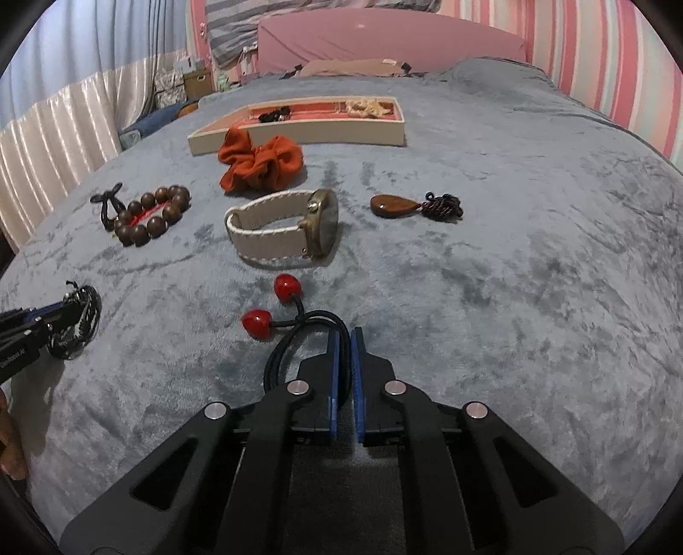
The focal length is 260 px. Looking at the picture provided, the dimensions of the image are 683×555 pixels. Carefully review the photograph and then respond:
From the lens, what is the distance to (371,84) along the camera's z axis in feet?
2.72

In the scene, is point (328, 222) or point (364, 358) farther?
point (328, 222)

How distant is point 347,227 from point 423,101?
63.7 centimetres

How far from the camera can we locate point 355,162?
0.28 metres

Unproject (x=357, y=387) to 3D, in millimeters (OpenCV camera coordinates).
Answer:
(5, 38, 81)

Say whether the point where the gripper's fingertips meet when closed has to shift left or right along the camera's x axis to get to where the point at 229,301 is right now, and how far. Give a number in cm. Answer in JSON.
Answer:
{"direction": "left", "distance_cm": 6.8}

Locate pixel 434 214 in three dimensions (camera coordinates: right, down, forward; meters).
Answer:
(0.074, -0.046, 0.199)

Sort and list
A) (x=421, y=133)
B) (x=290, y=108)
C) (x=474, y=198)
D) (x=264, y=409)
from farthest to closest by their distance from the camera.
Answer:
(x=290, y=108) → (x=421, y=133) → (x=474, y=198) → (x=264, y=409)

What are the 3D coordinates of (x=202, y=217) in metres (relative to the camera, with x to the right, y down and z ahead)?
(-0.123, -0.049, 0.208)

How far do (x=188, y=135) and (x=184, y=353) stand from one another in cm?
58.0

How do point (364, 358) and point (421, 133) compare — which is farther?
point (421, 133)

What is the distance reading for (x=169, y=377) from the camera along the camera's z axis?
10.8 cm

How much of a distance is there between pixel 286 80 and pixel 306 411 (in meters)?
1.50

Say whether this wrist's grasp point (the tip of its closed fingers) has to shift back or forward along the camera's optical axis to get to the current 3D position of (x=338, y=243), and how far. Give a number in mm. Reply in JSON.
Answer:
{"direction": "forward", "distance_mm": 51}

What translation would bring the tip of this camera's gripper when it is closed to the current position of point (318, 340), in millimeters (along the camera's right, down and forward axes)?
(-13, -2, 0)

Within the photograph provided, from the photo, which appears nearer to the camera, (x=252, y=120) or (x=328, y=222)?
(x=328, y=222)

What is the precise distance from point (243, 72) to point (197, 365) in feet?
7.75

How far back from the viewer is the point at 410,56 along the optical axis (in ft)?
4.32

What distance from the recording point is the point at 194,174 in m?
0.29

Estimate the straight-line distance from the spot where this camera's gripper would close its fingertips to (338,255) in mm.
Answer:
64

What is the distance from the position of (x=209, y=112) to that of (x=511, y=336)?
0.95 metres

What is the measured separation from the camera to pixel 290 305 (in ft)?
0.48

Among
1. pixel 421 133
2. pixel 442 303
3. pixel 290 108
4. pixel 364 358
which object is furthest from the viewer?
pixel 290 108

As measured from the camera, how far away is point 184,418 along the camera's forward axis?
0.09m

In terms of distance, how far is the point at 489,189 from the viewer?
236 mm

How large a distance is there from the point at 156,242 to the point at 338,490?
0.23m

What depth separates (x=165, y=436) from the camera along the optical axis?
83 mm
